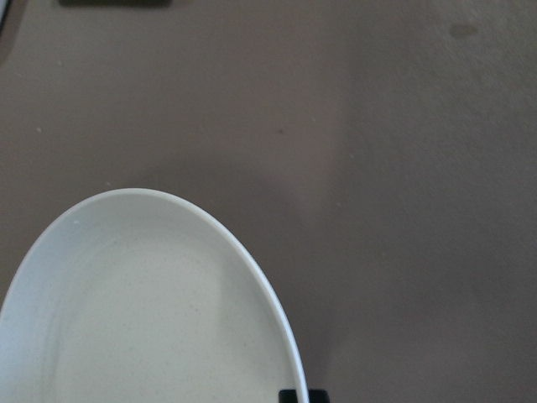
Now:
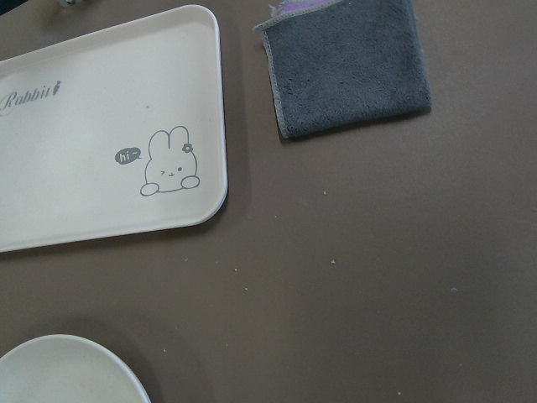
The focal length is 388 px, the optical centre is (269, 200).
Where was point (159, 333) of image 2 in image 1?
out of view
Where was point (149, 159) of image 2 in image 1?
out of view
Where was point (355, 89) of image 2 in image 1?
out of view
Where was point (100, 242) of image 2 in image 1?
out of view
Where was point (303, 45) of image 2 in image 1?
out of view
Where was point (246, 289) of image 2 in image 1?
out of view
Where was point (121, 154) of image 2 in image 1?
out of view
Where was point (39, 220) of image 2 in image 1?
out of view
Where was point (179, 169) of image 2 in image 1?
out of view
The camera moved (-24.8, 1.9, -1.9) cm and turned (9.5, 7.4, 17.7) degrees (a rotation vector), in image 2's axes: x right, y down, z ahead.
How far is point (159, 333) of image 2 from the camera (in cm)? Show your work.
Match in image 1: out of view, so can't triangulate
Depth ≈ 32.5 cm
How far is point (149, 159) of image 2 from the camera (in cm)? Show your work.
Match in image 1: out of view, so can't triangulate
Depth ≈ 36.6 cm
